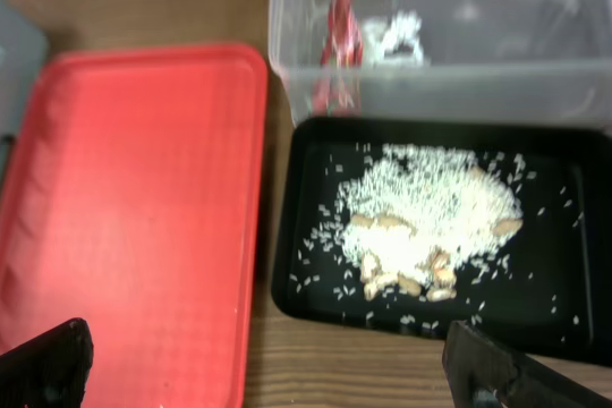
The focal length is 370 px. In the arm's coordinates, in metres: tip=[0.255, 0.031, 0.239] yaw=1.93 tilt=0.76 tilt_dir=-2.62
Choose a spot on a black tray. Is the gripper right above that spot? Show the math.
Black tray: at (577, 256)
Spot straight below the gripper: (309, 328)
Gap right in the image ≈ 0.226 m
Gap up in the image ≈ 0.059 m
Image right, in the arm's axes = (cos(yaw), sin(yaw)) = (cos(1.93), sin(1.93)) = (-0.352, 0.936)
Image up, in the arm's axes = (-sin(yaw), cos(yaw)) = (-0.936, -0.352)
Move = gap right × image right + gap up × image up = 0.226 × (-0.352, 0.936) + 0.059 × (-0.936, -0.352) = (-0.135, 0.191) m
New position = tip + move = (0.255, 0.031) + (-0.135, 0.191) = (0.120, 0.222) m
Distance to move = √((-0.135)² + 0.191²) = 0.234 m
Lined up (within 0.02 m)? 0.234 ≥ 0.02, so no
